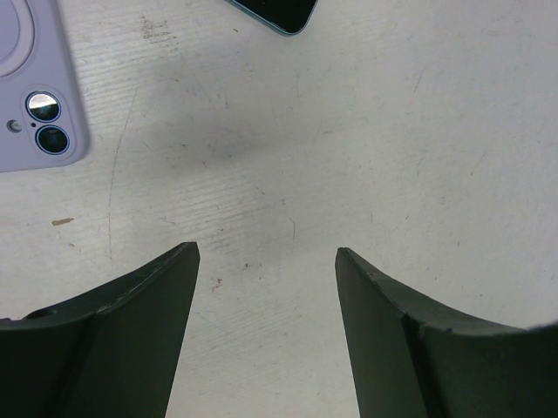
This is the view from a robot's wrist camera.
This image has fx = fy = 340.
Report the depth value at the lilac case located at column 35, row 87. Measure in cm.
That's 17.9 centimeters.
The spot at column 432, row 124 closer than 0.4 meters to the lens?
Yes
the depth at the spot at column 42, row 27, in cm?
The spot at column 42, row 27 sits about 17.2 centimeters away.
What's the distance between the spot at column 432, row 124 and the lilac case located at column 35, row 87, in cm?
Around 26.8 centimeters.
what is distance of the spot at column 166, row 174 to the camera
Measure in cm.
Depth: 22.5 centimeters.
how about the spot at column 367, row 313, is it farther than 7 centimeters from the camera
Yes
